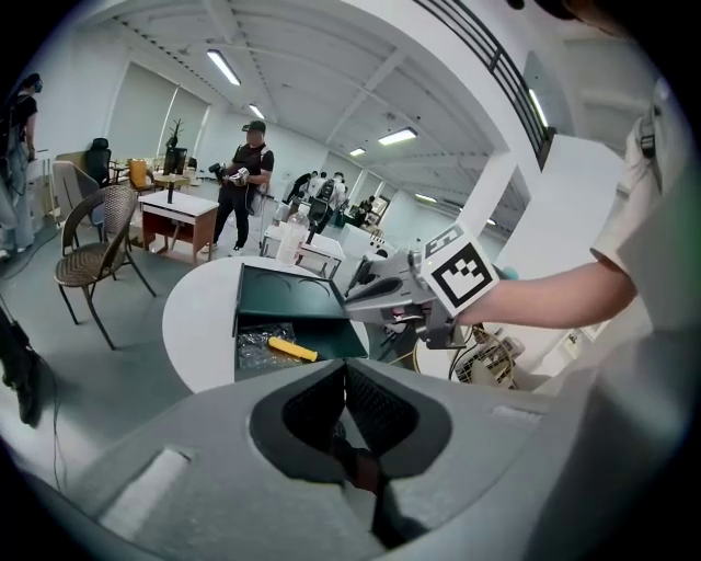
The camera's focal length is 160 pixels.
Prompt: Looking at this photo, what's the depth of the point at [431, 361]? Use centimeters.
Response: I'd say 78.8cm.

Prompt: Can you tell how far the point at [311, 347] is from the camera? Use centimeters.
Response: 33.4cm from the camera.

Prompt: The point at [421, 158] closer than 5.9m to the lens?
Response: yes

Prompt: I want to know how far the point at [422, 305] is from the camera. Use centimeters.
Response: 18.0cm or so.

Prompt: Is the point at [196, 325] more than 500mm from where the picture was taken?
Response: no

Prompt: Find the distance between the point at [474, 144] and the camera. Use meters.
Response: About 1.657m from the camera.

